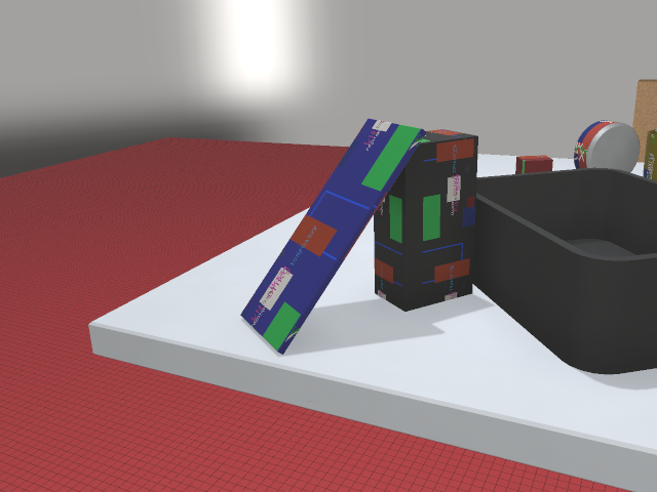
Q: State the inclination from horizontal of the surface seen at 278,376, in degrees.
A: 90
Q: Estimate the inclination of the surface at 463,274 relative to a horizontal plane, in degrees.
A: 90
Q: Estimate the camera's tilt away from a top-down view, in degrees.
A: 71
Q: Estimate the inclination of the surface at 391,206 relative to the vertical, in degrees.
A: 0
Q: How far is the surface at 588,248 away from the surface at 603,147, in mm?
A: 290
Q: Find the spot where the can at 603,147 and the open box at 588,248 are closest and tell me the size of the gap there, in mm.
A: 236
